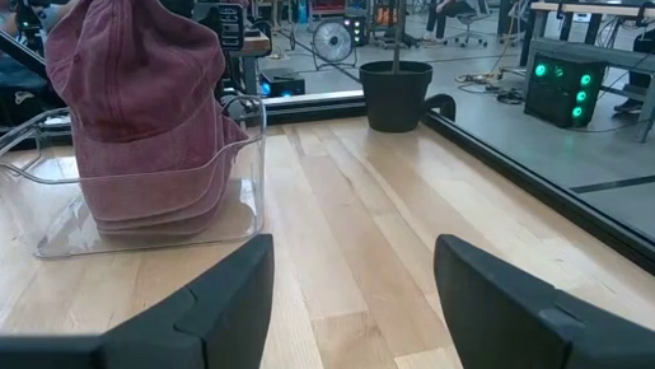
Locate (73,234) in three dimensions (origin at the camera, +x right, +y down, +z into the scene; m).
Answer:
(-0.257, 0.051, 0.404)

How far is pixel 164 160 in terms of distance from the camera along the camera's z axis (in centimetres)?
39.0

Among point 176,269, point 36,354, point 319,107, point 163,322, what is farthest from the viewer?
point 319,107

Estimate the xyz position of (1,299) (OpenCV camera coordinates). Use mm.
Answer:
(-281, 99, 340)

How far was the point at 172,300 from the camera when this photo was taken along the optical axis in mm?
67

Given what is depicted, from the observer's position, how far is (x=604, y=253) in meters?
0.393

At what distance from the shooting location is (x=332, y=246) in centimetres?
41.0

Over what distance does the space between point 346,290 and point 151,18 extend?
30.1cm

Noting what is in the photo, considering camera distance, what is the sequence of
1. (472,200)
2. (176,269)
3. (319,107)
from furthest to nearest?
(319,107) → (472,200) → (176,269)

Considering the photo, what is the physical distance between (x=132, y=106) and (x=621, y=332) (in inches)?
15.27

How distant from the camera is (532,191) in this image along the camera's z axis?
509mm

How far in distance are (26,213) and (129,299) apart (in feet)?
0.460

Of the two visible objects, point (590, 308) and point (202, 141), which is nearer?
point (590, 308)

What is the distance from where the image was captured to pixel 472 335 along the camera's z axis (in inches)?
3.40

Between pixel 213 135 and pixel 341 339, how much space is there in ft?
0.780

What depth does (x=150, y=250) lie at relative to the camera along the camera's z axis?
407mm

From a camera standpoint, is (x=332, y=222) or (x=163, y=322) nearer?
(x=163, y=322)

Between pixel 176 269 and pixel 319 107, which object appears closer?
pixel 176 269

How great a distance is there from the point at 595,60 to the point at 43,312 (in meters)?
3.579

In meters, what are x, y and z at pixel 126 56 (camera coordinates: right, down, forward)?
(-0.179, -0.114, 0.361)

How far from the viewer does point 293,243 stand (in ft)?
1.356

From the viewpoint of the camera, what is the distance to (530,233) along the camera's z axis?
1.398 ft

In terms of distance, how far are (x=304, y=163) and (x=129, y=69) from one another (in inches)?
11.28
